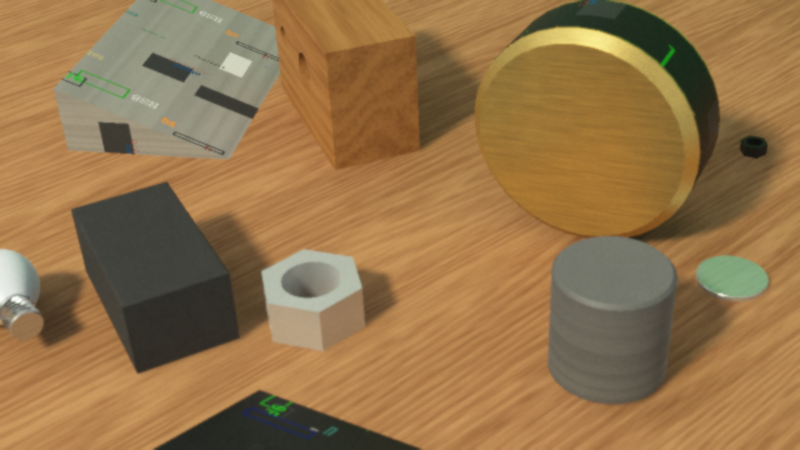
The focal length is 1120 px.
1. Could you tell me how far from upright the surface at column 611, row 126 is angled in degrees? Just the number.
0
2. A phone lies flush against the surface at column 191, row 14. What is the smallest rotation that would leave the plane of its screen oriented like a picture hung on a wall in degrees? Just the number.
68
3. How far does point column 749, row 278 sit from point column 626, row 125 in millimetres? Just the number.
71
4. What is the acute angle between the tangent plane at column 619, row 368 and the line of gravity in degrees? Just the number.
0
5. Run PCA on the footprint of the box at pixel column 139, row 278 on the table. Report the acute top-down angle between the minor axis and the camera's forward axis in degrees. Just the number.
62
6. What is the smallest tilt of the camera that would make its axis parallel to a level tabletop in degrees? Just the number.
34
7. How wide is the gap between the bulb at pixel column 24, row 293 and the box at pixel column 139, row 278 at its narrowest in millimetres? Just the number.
18
